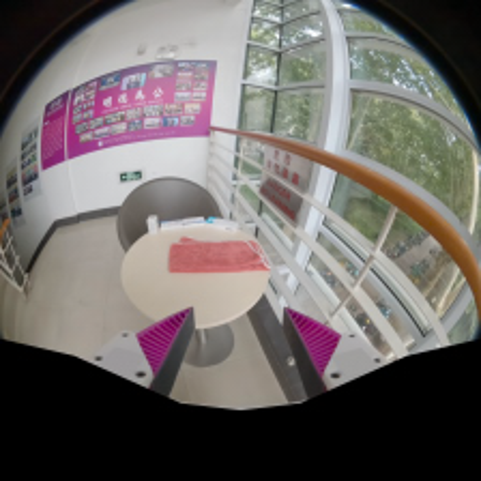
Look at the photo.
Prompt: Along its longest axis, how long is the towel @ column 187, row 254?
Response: 0.36 m.

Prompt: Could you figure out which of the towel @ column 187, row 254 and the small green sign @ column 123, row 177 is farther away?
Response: The small green sign.

